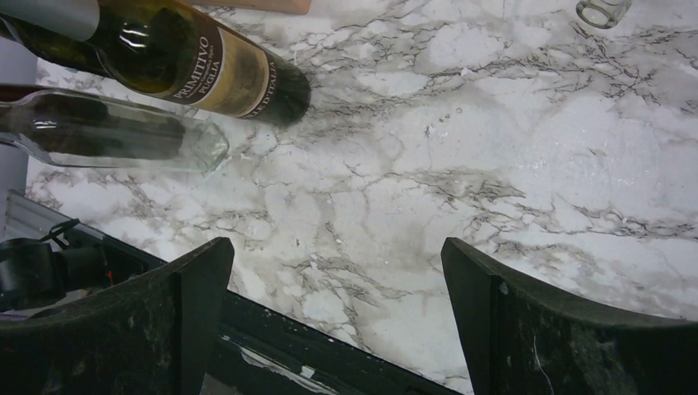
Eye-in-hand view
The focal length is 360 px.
The wine bottle seen at (76,129) lies roughly 28.9 centimetres from the fingertips.
